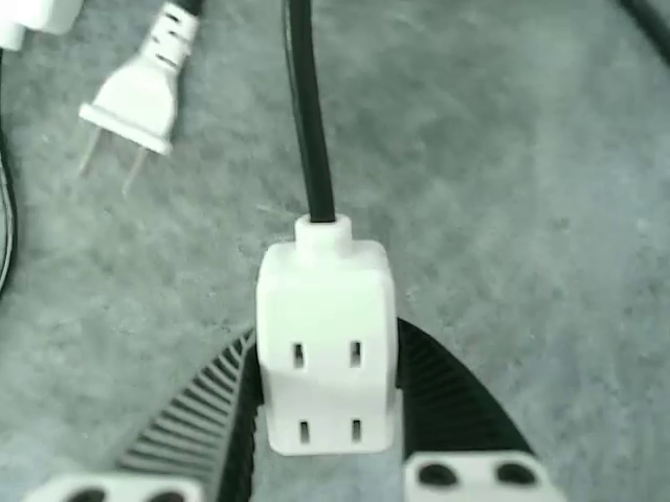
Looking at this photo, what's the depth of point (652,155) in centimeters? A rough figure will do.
16 cm
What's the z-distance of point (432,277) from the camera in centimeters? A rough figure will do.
17 cm
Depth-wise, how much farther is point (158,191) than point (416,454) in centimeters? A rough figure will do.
7 cm
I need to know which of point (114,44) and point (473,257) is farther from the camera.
point (473,257)
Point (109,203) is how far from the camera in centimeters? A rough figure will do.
15 cm
